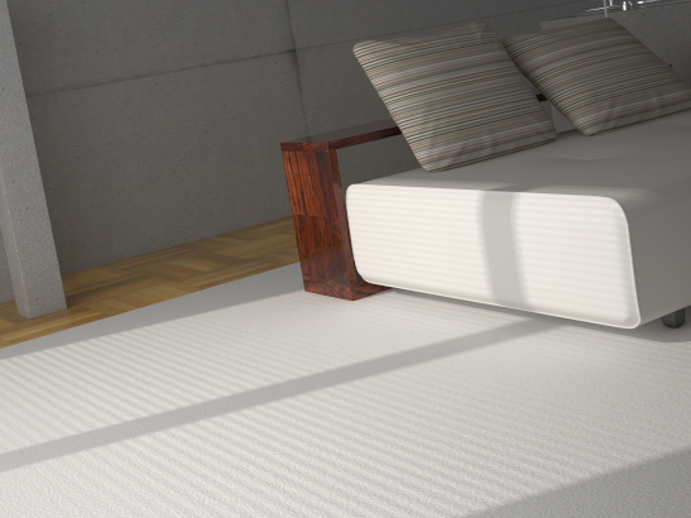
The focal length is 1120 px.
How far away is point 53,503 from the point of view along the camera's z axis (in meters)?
3.21

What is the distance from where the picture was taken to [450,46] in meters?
5.04

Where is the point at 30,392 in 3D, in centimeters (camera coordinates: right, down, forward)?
(-122, 52, 434)

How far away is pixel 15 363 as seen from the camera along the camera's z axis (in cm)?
482

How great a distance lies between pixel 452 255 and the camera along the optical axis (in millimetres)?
4332

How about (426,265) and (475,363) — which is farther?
(426,265)

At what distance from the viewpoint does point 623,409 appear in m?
3.24

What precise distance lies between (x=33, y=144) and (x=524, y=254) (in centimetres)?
276

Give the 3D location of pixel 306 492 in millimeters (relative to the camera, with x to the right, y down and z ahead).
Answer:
(-105, 619, 3017)

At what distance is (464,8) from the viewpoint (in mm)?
8237

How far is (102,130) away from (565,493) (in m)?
4.65

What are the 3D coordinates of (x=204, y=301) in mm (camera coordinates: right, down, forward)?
(-687, 204, 5422)

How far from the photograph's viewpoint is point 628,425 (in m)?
3.13

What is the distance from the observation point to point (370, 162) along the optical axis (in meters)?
7.88

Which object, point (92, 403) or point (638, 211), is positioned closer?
point (638, 211)

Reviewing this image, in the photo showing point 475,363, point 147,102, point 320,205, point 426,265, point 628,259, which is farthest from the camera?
point 147,102

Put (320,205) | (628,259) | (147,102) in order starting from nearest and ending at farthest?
1. (628,259)
2. (320,205)
3. (147,102)

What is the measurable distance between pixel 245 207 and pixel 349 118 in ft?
3.35

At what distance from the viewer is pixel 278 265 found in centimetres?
597

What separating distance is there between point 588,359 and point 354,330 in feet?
3.58

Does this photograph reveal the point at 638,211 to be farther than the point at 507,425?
Yes

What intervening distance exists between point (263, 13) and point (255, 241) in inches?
63.2

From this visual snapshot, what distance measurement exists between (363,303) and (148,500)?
1.94m
